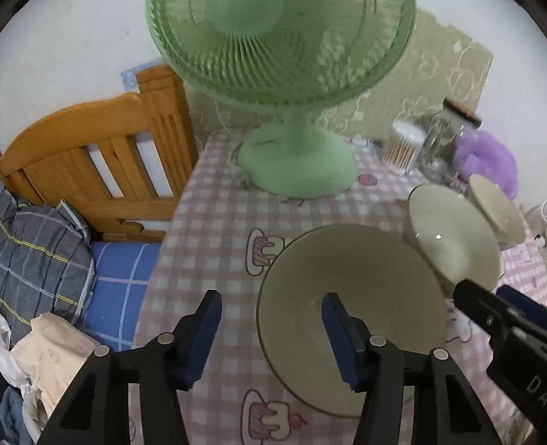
How far would I have to move to get from the counter @ (213, 237) to the bed @ (121, 274) in a straight line?
=> Around 44.7 cm.
checking depth order, the bed @ (121, 274) or the spot at (223, 274) nearer the camera?
=> It's the spot at (223, 274).
please estimate depth for the spot at (289, 142)
=> Its depth is about 28.6 cm.
Is the spot at (368, 92) more distant from the camera than 14 cm? Return a boolean.
=> True
